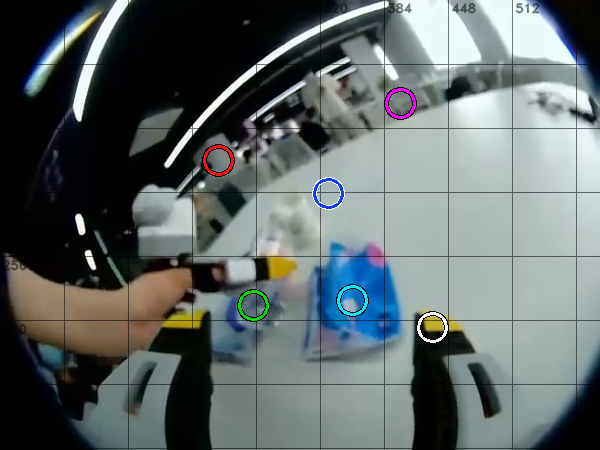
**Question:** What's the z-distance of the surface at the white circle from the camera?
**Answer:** about 2.8 inches

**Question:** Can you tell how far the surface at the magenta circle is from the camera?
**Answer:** about 90.0 inches

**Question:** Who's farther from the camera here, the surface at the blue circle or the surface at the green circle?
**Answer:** the surface at the blue circle

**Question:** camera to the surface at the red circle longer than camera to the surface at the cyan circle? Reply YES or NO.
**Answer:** YES

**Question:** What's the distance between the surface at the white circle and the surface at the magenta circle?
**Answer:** about 124.3 inches

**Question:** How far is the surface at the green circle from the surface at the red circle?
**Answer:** about 216.8 inches

